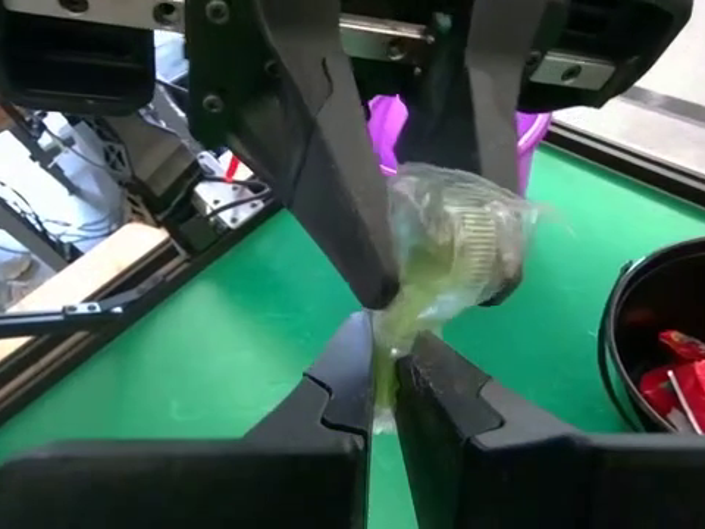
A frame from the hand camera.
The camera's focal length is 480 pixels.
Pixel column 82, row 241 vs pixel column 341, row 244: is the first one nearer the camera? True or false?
False
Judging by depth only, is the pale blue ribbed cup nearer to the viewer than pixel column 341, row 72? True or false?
Pale blue ribbed cup not found
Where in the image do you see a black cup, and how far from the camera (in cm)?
column 657, row 318, 32.6 cm
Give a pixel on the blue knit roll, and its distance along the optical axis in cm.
No blue knit roll visible
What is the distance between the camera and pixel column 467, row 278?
9.0 cm
